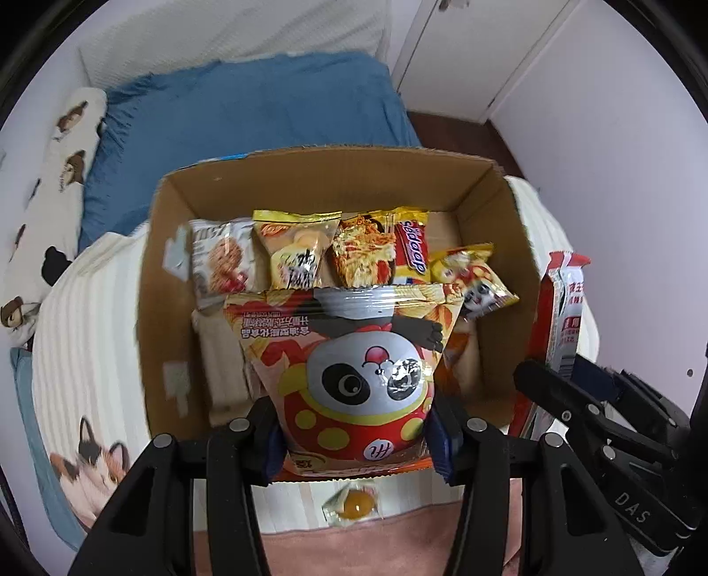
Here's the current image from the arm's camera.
[INFO] the spot at x=378, y=408 depth: 8 centimetres
[INFO] real distance the spot at x=301, y=142 to the spot at x=278, y=516: 109 centimetres
[INFO] the spot at x=270, y=371 ↔ the spot at x=378, y=408 distance: 4 centimetres
